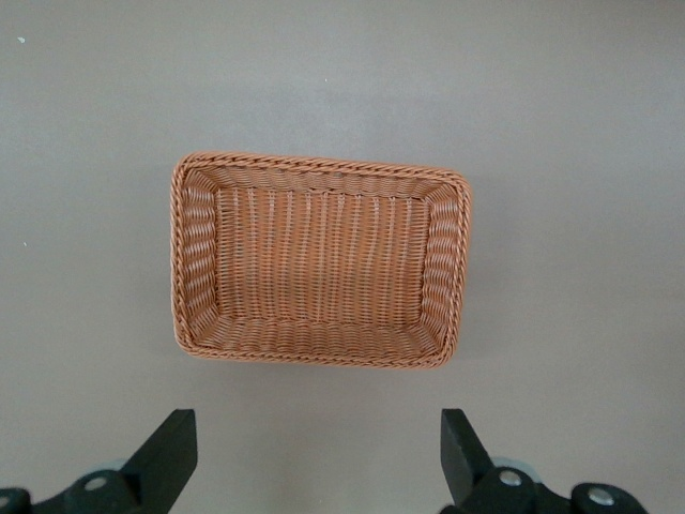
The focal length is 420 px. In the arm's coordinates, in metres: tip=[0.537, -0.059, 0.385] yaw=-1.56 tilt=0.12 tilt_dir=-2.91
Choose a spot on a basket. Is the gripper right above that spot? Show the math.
Basket: at (317, 261)
Where the gripper would land: (329, 250)
Error right in the image ≈ -0.017 m
Error up in the image ≈ -0.015 m
Image right, in the arm's axes = (cos(yaw), sin(yaw)) = (cos(-1.56), sin(-1.56)) = (0.011, -1.000)
Image up, in the arm's axes = (-sin(yaw), cos(yaw)) = (1.000, 0.011)
Move = error right * image right + error up * image up = -0.017 * (0.011, -1.000) + (-0.015) * (1.000, 0.011) = (-0.015, 0.017) m
Target = tip + move = (0.537, -0.059) + (-0.015, 0.017) = (0.522, -0.042) m
Length of the move = sqrt((-0.015)^2 + 0.017^2) = 0.023 m
Lined up (within 0.02 m)? 0.023 >= 0.02, so no
